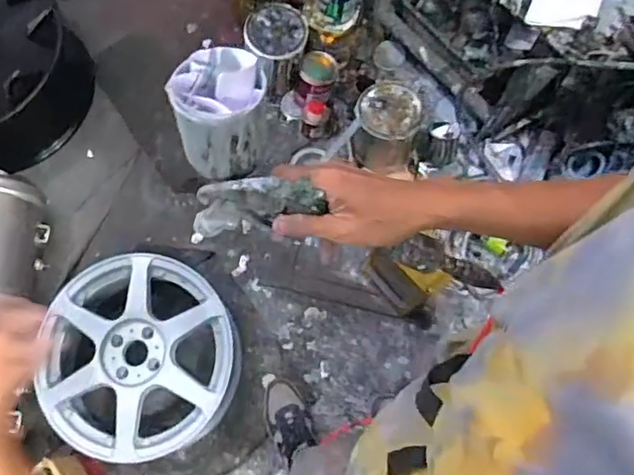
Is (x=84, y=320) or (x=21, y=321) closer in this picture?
(x=21, y=321)

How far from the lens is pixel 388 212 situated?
49.8cm

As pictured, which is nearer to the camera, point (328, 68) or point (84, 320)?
point (84, 320)

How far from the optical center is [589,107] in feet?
4.850

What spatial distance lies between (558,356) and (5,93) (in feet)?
5.405

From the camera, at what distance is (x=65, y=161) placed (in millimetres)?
1595

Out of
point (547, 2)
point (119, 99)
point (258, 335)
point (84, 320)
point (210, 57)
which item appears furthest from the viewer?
point (119, 99)

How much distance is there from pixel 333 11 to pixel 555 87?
59.6 cm

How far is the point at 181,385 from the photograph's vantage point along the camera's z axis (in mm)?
1281

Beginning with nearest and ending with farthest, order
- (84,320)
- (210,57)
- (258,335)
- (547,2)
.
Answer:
1. (210,57)
2. (547,2)
3. (84,320)
4. (258,335)

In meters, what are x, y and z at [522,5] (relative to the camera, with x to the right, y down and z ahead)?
(0.397, -0.455, 1.148)

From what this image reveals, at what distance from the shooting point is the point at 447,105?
1.753 meters

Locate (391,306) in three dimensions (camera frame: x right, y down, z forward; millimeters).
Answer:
(190, 179, 1549)

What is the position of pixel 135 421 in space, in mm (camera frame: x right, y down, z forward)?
(-403, 407, 1257)

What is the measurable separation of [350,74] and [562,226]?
1.406 m

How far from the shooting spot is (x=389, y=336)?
5.012 feet

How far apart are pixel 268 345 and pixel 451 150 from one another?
0.735 m

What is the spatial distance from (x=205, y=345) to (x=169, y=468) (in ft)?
1.031

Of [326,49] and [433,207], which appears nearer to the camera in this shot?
[433,207]

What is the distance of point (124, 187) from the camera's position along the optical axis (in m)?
1.663

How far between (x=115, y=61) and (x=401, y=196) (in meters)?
1.439

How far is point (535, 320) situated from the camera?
1.254 feet

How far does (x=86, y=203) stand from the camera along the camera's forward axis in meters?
1.603
